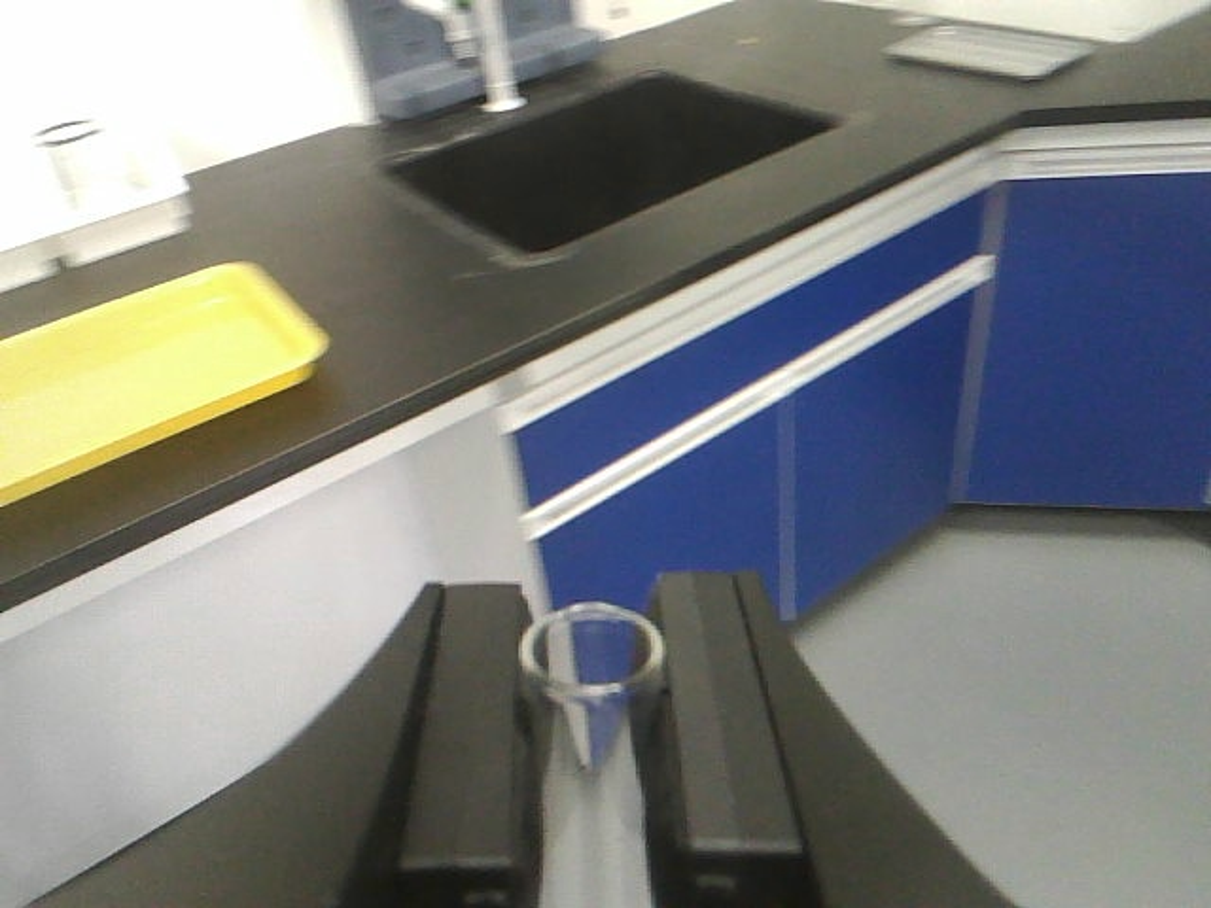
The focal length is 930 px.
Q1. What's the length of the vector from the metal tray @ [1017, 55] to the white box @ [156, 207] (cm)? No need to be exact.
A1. ~114 cm

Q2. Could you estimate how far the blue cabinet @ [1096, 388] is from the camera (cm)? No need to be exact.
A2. ~140 cm

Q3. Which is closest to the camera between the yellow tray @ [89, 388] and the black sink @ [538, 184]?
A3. the yellow tray

